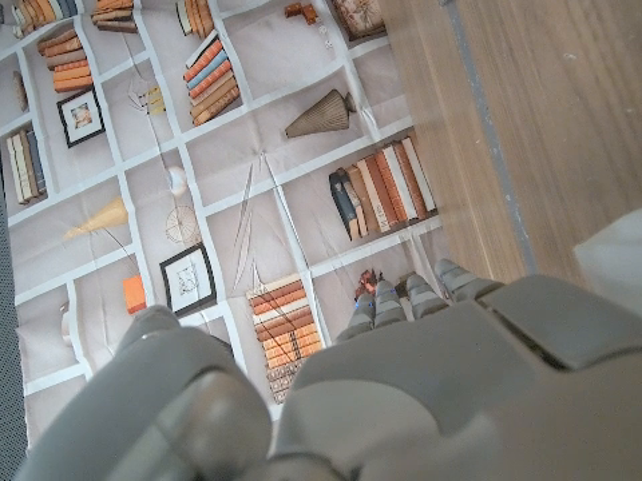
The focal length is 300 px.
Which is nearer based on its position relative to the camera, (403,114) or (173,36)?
(403,114)

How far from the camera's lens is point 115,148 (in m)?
0.666

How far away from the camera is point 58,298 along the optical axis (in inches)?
25.49

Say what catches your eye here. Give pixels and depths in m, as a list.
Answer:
- bookshelf backdrop [260,159]: 0.586 m

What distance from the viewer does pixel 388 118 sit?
537 millimetres

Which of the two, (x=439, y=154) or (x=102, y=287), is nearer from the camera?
(x=439, y=154)

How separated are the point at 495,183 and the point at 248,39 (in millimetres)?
570

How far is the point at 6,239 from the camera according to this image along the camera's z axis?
2.276 feet

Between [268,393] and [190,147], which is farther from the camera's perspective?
[190,147]

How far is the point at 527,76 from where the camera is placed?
0.592 feet

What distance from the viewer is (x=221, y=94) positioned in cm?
62.5

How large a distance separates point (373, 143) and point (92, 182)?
58.6 centimetres

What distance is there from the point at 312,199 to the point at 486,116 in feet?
1.126

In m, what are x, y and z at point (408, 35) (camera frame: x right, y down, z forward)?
(0.125, -0.265, 0.416)

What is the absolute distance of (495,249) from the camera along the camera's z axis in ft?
0.979

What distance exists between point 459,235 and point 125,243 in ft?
2.053

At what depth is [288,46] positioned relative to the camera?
601mm

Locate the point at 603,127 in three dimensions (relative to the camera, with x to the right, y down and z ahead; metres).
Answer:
(0.137, -0.050, 0.133)
